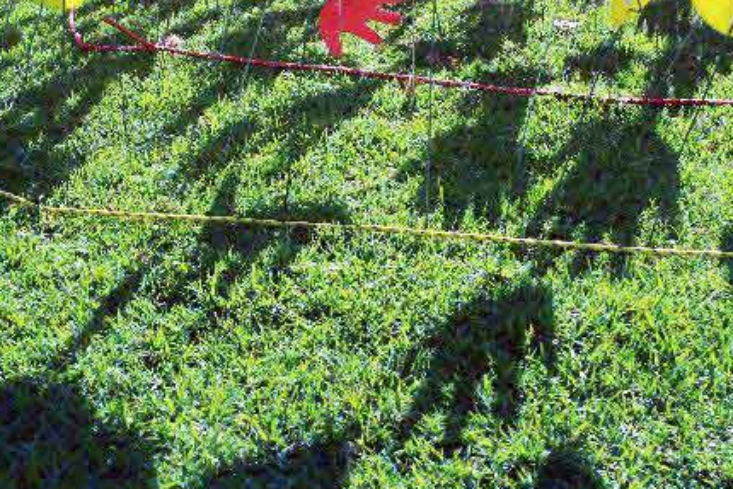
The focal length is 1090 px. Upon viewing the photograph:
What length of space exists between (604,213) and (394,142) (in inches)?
26.4

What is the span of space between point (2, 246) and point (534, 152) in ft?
4.77

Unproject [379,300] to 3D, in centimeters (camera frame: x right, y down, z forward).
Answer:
(3, 12, 234)

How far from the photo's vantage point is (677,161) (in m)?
3.03

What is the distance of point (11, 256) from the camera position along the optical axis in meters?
2.47

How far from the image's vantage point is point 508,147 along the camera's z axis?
3.10 meters

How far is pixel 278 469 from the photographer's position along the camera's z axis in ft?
6.13

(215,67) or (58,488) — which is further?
(215,67)

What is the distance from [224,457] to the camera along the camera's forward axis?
1.88 metres

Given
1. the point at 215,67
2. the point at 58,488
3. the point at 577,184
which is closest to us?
the point at 58,488

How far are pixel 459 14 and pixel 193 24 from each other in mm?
1101

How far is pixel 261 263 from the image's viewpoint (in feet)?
8.10

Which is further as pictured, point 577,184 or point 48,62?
point 48,62

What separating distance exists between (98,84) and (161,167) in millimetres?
763

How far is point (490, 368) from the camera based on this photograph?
214 centimetres

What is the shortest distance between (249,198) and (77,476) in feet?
3.51

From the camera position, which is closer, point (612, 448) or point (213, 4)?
point (612, 448)

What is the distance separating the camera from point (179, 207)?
2706mm

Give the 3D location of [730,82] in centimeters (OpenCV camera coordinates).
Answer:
(118, -53, 362)

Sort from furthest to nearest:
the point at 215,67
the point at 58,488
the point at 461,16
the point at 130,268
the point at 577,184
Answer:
the point at 461,16, the point at 215,67, the point at 577,184, the point at 130,268, the point at 58,488

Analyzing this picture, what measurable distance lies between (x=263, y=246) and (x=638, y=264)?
2.78ft

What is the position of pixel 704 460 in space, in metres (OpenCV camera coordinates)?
(0.56, 0.36, 1.91)

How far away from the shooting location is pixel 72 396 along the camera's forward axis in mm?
2016
